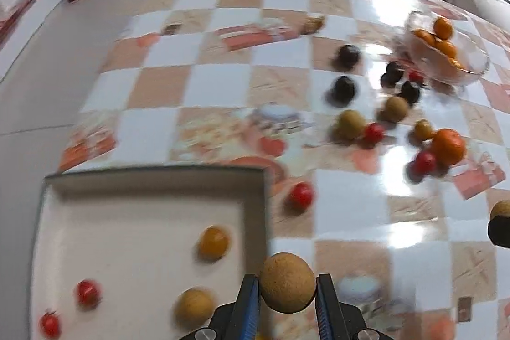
[request] What depth does the camera see the yellow-orange fruit seen at <213, 241> at? No need to be exact. Answer in a sentence.
[reply] In camera coordinates, the yellow-orange fruit seen at <213, 241> has a depth of 8 inches.
[request] ok so the checkered desk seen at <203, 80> and the speckled tan fruit seen at <287, 283>, which one is further away from the camera in this shot
Answer in a sentence.
[reply] Out of the checkered desk and the speckled tan fruit seen at <287, 283>, the one further from the camera is the checkered desk.
[request] check: width of the speckled tan fruit seen at <287, 283> < 0.4 inches?
[reply] No
[request] Looking at this photo, what's the depth of the white tray? No need to be exact. Answer in a sentence.
[reply] The white tray appears at a camera distance of 9 inches.
